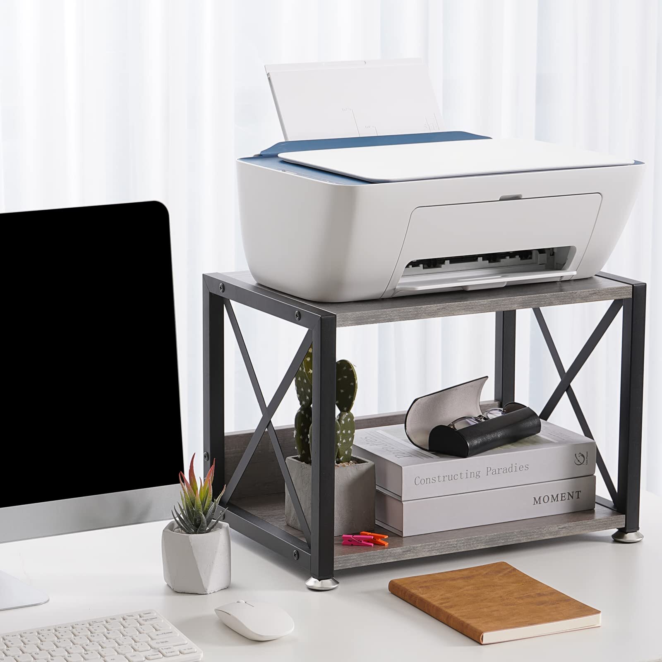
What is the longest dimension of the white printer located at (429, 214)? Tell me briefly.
It measures roughly 0.43 m.

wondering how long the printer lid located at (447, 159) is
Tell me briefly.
0.39 m.

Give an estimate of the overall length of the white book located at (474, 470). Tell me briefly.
Estimated 0.28 m.

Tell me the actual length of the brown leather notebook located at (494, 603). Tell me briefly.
0.22 m or so.

